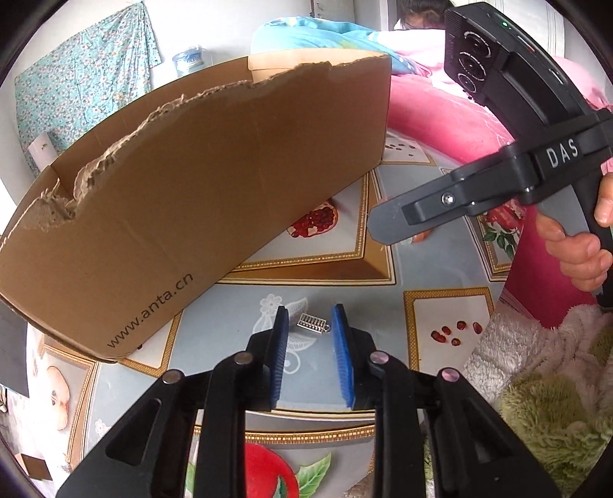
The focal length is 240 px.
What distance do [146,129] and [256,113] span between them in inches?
2.11

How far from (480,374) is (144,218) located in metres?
0.196

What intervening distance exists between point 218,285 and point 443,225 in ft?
0.580

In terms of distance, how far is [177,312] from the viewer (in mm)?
138

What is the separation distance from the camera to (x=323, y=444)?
3.52 inches

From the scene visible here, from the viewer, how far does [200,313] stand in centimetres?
13.9

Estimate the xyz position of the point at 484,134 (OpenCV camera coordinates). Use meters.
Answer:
(0.246, -0.172, 0.224)

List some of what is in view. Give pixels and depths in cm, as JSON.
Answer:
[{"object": "cardboard box", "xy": [214, 183], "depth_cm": 10.8}, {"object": "bench", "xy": [229, 330], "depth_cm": 13.2}, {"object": "small silver charm", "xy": [313, 325], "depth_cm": 13.0}]

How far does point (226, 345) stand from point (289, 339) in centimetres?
3.8

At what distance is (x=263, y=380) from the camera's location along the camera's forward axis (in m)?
0.069

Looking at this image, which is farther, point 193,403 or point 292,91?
point 292,91

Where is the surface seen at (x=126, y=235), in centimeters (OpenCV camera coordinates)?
(-8.3, -1.1, 8.5)

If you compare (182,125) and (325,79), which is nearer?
(182,125)

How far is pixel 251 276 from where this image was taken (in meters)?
0.154

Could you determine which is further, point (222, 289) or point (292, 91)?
point (222, 289)

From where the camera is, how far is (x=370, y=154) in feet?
0.642

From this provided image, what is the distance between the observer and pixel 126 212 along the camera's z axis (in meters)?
0.079

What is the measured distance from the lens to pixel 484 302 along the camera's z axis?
0.124 metres
